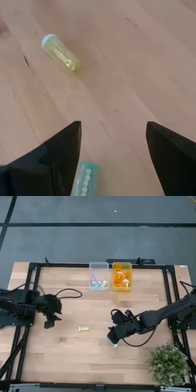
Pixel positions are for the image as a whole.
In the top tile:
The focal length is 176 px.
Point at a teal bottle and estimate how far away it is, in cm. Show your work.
Location: (84, 179)
Opposite edges: (77, 178), (97, 180)
Size in pixels = sqrt((97 - 77)^2 + (180 - 178)^2) = 20 px
Real size: about 2.2 cm
Depth = focal length * real size / size in pixels = 176 * 2.2 / 20 = 19.4 cm
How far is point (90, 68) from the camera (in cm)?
25.6
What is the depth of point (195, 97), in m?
0.217
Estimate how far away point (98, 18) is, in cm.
27.9
